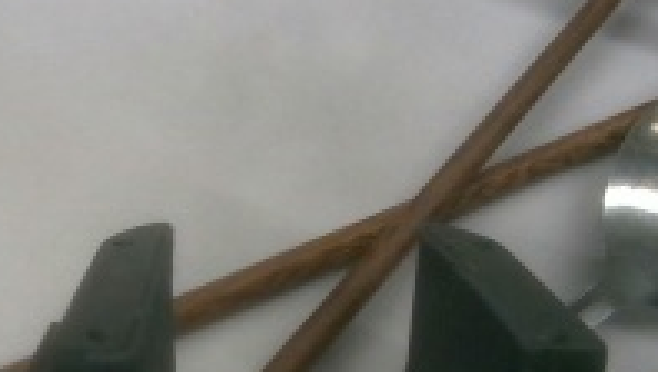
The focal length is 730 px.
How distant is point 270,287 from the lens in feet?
0.437

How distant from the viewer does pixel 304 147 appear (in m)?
0.147

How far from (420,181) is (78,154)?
7.0cm

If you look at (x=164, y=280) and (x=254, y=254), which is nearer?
(x=164, y=280)

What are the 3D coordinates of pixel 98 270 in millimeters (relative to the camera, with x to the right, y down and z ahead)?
(-28, 10, 84)

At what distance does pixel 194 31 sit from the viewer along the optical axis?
15.9 cm

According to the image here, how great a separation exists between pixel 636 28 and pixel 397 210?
0.064 m

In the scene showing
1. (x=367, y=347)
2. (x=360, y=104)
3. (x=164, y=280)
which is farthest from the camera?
(x=360, y=104)

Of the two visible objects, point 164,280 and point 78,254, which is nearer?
point 164,280

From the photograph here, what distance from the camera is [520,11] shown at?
6.34 inches

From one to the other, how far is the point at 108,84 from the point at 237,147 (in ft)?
0.109

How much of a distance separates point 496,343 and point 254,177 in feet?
0.256

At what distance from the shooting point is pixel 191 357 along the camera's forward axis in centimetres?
12.9

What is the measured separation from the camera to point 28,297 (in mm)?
133

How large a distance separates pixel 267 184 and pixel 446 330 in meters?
0.065

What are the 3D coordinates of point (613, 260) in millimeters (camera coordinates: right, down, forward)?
(49, 13, 134)

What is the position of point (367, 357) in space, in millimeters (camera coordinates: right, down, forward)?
(6, 31, 130)

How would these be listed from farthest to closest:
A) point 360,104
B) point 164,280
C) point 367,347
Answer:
point 360,104 → point 367,347 → point 164,280

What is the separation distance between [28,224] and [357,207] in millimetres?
66

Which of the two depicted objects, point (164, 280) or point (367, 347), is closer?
point (164, 280)

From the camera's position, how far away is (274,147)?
147 millimetres

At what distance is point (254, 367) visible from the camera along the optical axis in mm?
128

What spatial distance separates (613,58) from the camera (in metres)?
0.156
